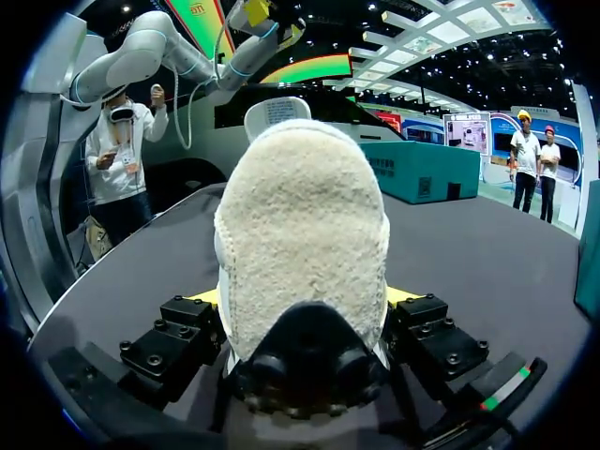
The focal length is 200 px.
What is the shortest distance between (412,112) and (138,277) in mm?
7620

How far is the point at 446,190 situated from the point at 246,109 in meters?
2.535

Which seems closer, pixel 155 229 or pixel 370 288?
pixel 370 288

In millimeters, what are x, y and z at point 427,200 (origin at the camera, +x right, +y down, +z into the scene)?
(285, -36, 398)

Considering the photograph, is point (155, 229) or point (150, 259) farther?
point (155, 229)

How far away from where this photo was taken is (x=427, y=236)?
24.6cm

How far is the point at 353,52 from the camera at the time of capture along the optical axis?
4.279m

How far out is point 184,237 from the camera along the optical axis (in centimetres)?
29.3

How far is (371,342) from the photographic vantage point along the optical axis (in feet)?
0.204

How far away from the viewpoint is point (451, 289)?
0.137m

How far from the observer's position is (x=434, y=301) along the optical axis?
0.069 m

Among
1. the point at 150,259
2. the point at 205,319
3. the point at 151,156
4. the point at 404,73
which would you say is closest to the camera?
the point at 205,319

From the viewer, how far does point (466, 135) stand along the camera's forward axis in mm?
4152

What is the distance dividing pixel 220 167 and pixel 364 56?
545.7 cm

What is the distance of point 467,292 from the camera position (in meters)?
0.126

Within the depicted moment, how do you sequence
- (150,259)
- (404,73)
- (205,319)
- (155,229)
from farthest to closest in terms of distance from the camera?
(404,73) > (155,229) > (150,259) > (205,319)

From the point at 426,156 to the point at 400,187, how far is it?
0.331ft

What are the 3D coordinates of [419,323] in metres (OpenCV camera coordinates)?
(0.047, 0.044, 0.062)

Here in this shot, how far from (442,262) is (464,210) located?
0.264 m

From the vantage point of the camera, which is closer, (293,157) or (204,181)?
(293,157)

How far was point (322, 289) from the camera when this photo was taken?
0.196ft

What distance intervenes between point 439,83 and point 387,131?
186.16 inches

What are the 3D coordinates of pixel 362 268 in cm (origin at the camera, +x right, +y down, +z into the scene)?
(1.9, 1.8, 6.3)
